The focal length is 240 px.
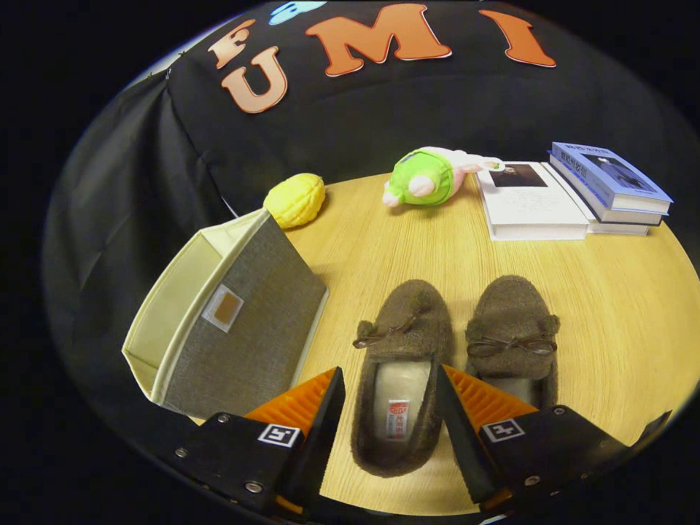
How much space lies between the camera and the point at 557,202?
0.261 meters

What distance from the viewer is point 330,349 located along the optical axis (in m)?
0.280

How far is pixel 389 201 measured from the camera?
0.417m

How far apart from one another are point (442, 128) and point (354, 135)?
0.261 m

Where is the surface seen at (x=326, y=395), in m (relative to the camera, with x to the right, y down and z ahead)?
(-0.014, 0.075, 0.101)

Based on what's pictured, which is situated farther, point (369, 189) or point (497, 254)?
point (369, 189)

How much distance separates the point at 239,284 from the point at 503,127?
702 mm

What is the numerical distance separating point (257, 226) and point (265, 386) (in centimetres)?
18.6

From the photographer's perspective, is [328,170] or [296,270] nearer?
[296,270]

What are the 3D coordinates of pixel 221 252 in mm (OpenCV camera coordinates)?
(-200, -19, 332)

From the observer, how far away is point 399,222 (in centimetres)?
42.7

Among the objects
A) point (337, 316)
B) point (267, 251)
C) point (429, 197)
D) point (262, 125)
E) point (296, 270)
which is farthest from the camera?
point (262, 125)

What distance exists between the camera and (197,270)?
30.8 cm

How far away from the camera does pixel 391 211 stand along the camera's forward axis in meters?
0.471

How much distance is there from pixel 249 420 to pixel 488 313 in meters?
0.190

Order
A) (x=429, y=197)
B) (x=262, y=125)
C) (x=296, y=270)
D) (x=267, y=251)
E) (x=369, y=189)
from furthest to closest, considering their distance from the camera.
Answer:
(x=262, y=125) > (x=369, y=189) > (x=429, y=197) > (x=296, y=270) > (x=267, y=251)

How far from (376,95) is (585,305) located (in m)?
0.708

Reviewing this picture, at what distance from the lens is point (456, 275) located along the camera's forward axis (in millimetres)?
286

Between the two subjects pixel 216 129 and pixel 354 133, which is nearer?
pixel 354 133

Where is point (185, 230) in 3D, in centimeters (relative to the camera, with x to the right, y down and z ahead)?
(-71.0, -16.0, 83.5)

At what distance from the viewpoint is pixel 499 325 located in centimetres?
15.3

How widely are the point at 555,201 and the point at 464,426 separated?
1.294 feet

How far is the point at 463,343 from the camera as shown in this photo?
0.705 feet
